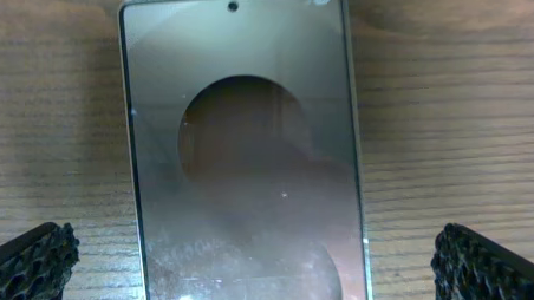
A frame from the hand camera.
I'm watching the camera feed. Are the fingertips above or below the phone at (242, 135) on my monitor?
The fingertips appear below the phone at (242, 135) in the picture.
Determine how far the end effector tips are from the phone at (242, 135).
Something like 4.4 cm.
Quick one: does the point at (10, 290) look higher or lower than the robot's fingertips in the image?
In the image, the point at (10, 290) appears lower than the robot's fingertips.
